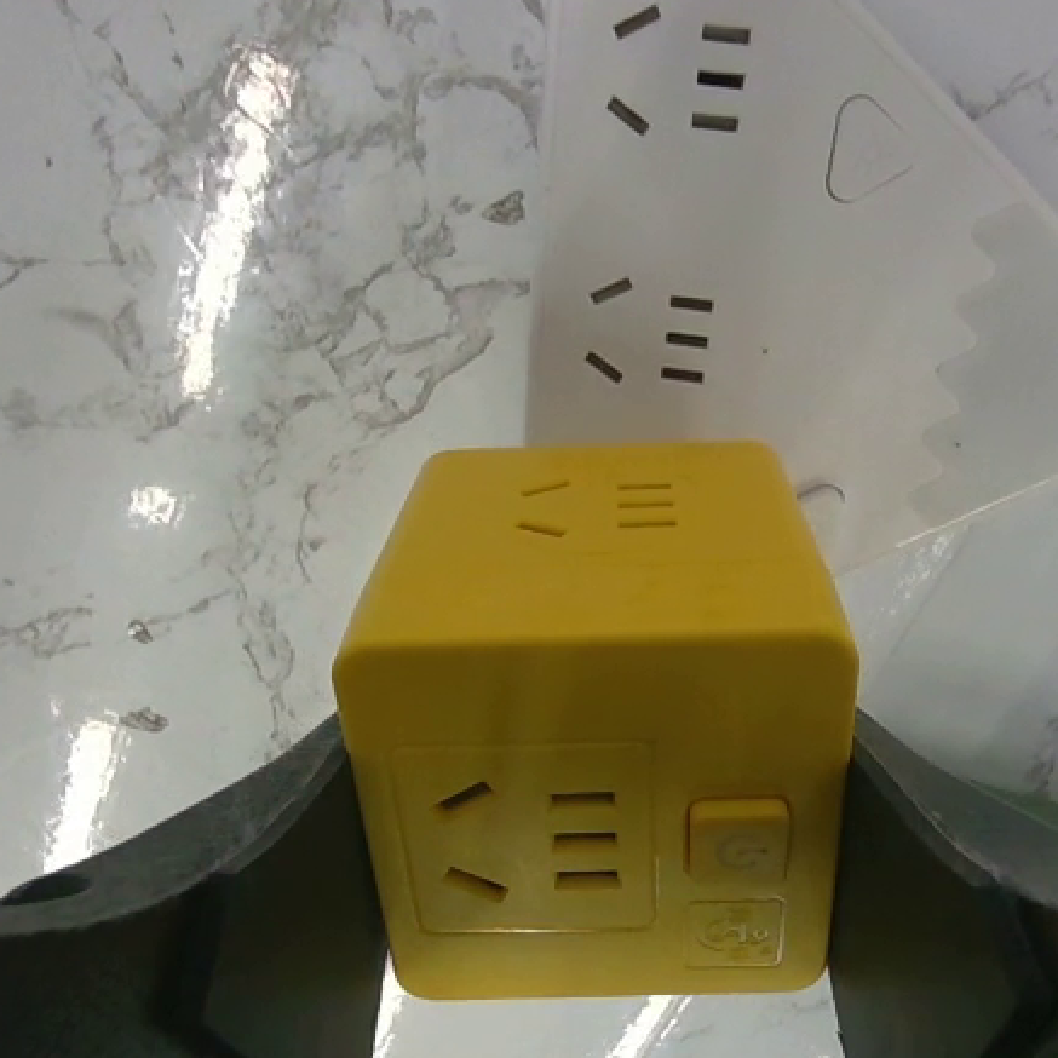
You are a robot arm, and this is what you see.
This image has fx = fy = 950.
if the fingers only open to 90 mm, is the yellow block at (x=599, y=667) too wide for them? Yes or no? No
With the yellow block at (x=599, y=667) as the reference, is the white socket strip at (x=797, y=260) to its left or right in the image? right
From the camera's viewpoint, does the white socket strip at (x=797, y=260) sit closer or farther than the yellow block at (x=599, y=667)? farther
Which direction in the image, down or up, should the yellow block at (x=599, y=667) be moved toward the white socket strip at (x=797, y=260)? up
